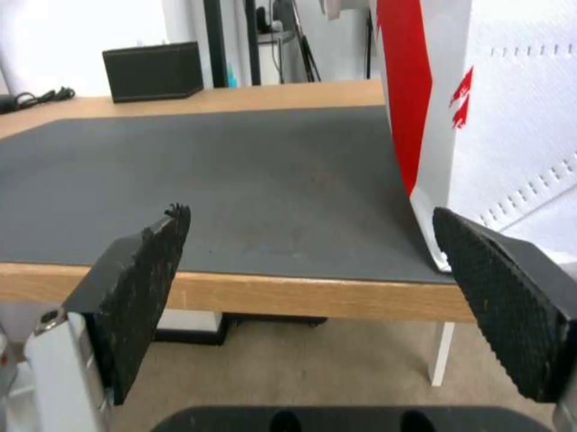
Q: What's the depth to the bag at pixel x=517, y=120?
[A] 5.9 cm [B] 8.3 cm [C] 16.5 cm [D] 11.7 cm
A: C
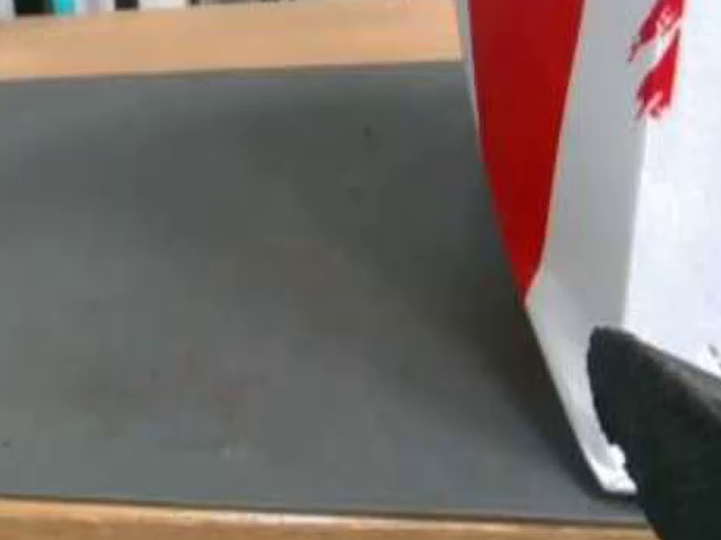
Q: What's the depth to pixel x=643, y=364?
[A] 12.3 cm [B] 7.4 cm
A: A
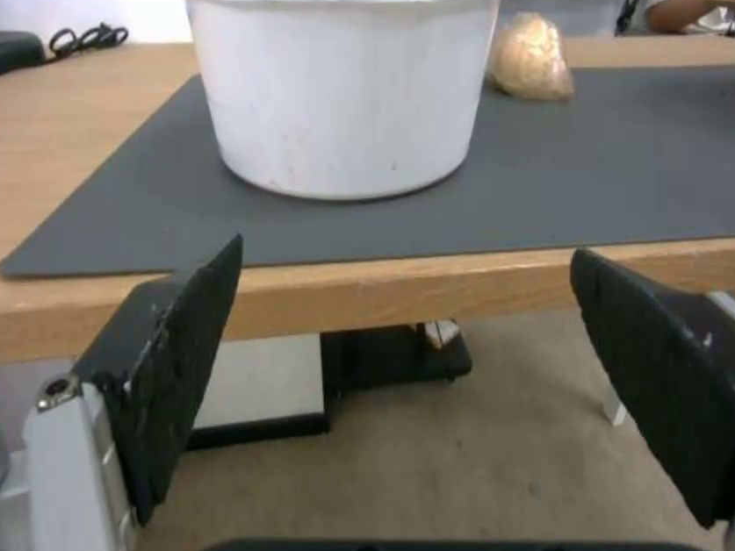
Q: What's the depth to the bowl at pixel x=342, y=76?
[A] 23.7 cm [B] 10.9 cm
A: A
